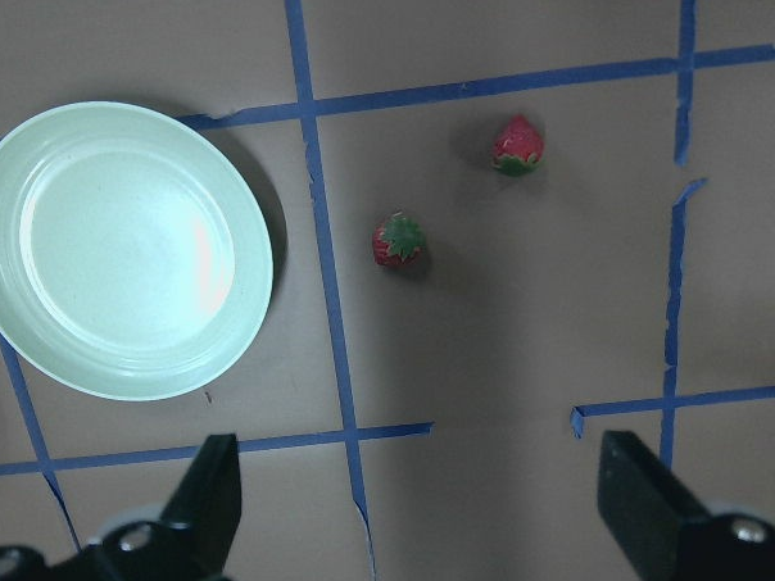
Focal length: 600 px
To set a sponge in the opposite half of the image from the small red strawberry at (520, 145), should the robot put it in the right or left half?
A: right
B: left
B

If the hand sits mid-frame, which side of it, right or left, has more room to spare because of the small red strawberry at (520, 145)?
A: right
B: left
B

